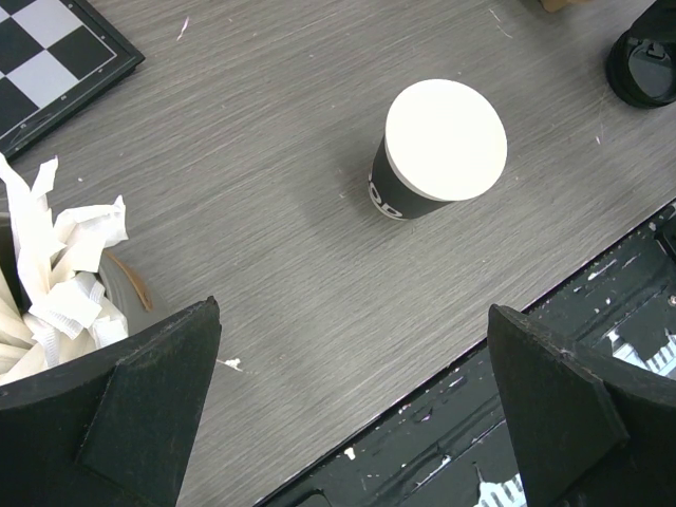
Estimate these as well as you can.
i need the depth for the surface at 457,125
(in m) 0.312 meters
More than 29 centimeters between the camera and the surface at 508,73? yes
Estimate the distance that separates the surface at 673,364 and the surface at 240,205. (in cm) 44.1 centimeters
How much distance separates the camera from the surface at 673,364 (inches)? 16.9 inches
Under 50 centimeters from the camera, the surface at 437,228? yes
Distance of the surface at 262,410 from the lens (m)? 0.361 meters
